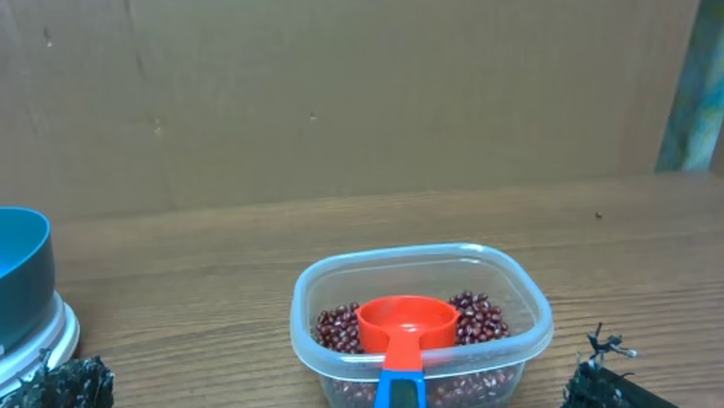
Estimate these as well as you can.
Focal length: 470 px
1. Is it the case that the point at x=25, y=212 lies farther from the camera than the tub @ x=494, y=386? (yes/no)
yes
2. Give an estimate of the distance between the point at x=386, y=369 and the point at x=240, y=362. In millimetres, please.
171
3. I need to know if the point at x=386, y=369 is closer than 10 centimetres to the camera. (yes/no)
no
